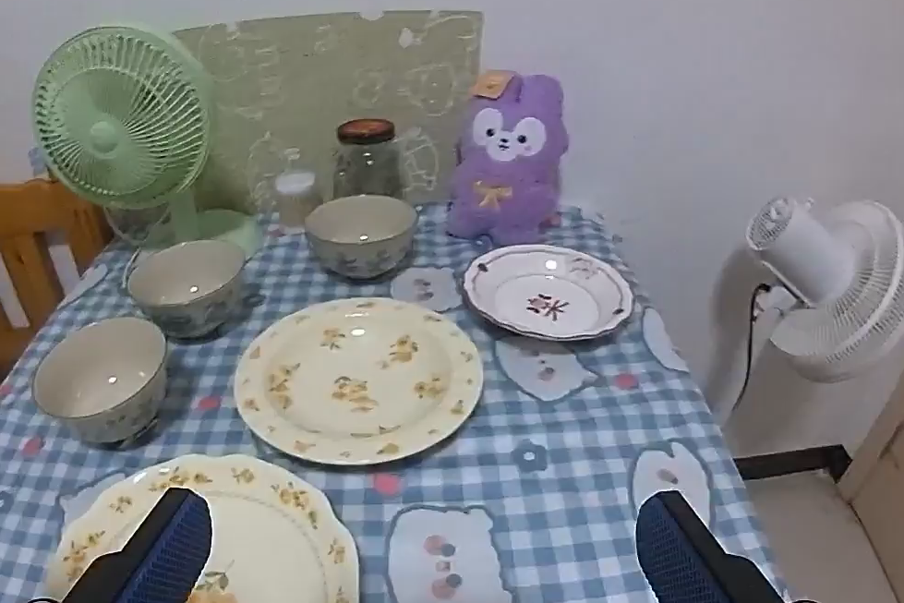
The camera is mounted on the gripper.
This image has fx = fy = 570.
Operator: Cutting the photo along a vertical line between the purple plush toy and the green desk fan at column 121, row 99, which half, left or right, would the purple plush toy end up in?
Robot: right
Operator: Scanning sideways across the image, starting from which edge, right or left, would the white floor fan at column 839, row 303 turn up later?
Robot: left
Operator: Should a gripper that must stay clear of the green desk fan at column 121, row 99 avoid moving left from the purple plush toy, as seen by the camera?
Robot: yes
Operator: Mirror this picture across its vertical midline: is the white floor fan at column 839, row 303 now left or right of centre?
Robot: left
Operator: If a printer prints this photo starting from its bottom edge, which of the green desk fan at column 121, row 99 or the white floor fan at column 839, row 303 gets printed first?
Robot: the white floor fan
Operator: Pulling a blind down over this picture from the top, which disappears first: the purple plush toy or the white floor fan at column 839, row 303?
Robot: the purple plush toy
